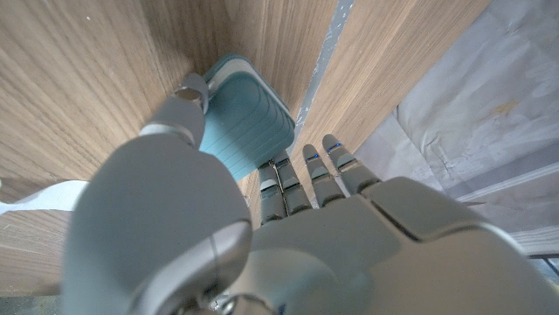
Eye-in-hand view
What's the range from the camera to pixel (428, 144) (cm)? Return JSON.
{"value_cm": 38}
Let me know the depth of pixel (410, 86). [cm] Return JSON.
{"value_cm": 37}
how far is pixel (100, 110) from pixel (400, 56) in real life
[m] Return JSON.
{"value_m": 0.35}
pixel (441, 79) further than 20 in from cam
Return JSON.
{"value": false}
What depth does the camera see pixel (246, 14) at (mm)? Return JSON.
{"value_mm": 138}
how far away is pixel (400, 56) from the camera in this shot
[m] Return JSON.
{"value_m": 0.27}
